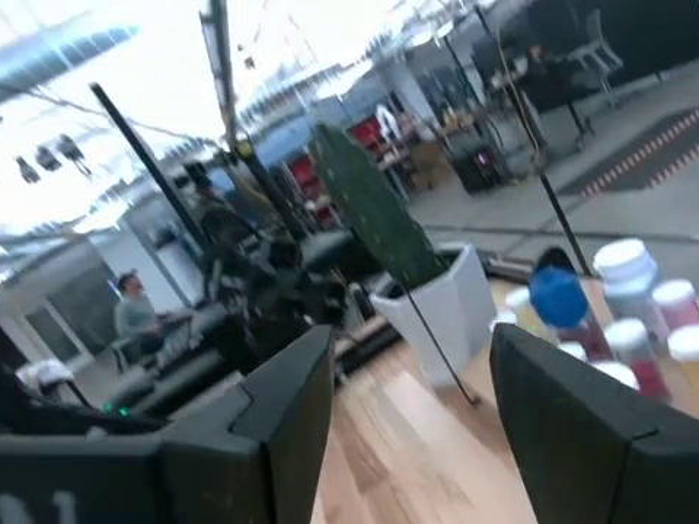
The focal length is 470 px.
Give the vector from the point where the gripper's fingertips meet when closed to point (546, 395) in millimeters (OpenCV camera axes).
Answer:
(17, 3, -32)

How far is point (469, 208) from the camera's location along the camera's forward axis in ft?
16.834

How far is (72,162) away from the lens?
4.270m

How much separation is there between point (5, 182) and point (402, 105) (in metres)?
3.869

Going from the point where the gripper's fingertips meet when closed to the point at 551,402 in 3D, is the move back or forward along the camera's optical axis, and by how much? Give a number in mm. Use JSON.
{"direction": "back", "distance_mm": 33}

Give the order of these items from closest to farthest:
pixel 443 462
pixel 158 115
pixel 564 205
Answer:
pixel 443 462 → pixel 564 205 → pixel 158 115

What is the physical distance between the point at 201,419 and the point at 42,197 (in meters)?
4.969

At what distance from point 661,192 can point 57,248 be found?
15.507 ft

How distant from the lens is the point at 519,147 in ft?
17.389

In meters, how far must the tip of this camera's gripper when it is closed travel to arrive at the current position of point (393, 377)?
0.615

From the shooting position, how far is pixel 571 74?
5.038 meters

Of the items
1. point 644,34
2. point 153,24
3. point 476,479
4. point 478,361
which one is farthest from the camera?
point 644,34

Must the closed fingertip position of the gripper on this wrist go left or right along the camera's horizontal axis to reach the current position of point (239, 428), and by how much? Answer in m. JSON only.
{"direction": "left", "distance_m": 0.030}

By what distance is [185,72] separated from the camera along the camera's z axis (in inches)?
172.38

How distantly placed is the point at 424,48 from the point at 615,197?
2.844m

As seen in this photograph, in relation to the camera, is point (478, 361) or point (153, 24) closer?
point (478, 361)

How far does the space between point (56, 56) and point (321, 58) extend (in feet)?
7.891

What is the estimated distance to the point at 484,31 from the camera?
4951 mm

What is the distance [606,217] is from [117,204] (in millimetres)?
4070

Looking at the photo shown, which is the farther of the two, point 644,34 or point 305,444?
point 644,34

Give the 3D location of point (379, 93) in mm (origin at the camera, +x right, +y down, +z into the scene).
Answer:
(340, -1866, 5221)

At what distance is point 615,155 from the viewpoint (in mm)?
3999

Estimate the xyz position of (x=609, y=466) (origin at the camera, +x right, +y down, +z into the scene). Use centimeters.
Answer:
(3.4, 2.7, 6.0)

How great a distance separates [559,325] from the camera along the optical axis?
36.2 cm

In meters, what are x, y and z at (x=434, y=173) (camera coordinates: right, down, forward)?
(1.045, -1.072, 5.705)

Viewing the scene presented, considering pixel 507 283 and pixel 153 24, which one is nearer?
pixel 507 283

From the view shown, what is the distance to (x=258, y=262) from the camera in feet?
2.019
